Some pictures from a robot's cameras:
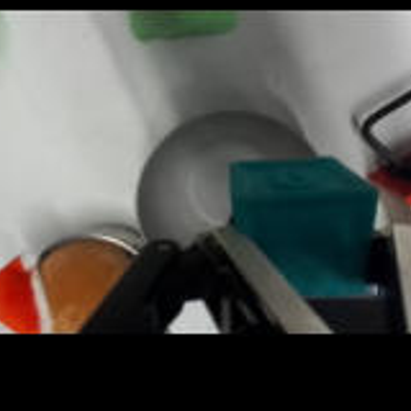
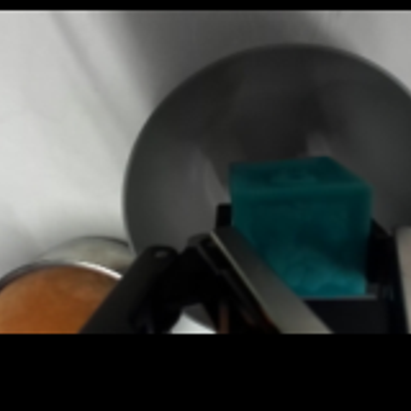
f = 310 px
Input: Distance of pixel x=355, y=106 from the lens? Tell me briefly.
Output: The camera is 16.9 cm from pixel x=355, y=106.
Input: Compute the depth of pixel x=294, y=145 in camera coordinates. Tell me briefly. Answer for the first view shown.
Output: I'd say 26.6 cm.
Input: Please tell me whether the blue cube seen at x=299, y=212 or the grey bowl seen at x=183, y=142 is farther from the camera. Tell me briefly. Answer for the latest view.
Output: The grey bowl is more distant.
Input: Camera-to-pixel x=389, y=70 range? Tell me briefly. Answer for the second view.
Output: Maybe 18.5 cm.
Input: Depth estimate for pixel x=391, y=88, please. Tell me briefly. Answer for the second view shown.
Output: 14.1 cm or so.
